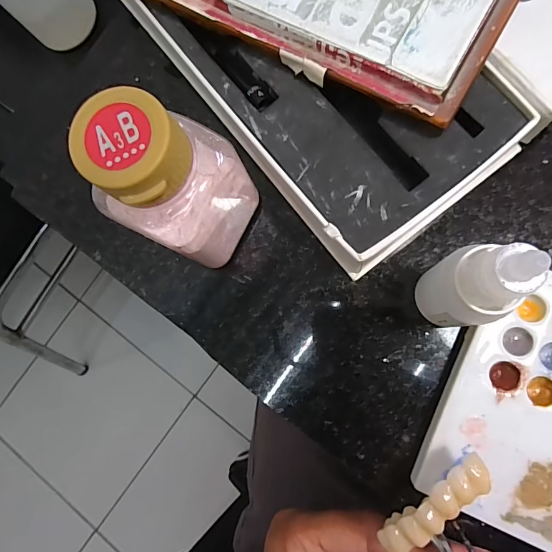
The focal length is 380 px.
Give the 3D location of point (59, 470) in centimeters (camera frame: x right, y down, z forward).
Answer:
(-64.3, 58.3, 115.2)

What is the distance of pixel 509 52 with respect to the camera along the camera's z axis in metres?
0.137

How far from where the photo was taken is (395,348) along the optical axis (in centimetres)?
15.4

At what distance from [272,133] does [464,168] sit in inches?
2.90

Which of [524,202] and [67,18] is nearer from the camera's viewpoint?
[524,202]

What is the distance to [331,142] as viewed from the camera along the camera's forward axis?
14.8cm

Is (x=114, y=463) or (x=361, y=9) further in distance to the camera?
(x=114, y=463)

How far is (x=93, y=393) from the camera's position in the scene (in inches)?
47.97

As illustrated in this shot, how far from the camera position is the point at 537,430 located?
0.427 ft

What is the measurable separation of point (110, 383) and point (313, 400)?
1.255 m

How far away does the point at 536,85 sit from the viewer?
0.134 metres

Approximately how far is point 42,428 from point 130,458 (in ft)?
1.011

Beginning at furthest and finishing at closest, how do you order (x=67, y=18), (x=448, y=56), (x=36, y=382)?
1. (x=36, y=382)
2. (x=67, y=18)
3. (x=448, y=56)

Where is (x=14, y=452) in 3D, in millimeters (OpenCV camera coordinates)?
(-725, 493, 1082)

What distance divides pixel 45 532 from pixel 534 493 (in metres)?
1.423

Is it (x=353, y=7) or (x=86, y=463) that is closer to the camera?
(x=353, y=7)

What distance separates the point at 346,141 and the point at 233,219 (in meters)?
0.053

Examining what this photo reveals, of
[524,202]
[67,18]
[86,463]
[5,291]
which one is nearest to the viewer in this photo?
[524,202]

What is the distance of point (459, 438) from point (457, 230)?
0.268 ft

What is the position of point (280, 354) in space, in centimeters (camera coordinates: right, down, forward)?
(0.2, 3.4, 16.1)

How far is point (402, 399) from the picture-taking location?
15.0 centimetres

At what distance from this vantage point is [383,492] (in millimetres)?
146

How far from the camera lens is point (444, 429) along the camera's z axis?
0.446ft
